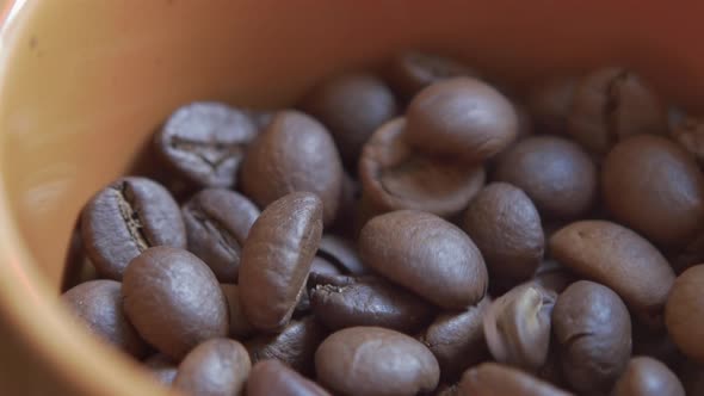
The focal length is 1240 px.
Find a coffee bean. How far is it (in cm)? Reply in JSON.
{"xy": [279, 259], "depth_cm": 9.5}
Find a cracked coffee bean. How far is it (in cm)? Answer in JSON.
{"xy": [365, 303], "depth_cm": 9.9}
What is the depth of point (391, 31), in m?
0.12
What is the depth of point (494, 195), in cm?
10.7
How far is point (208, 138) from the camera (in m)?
0.11
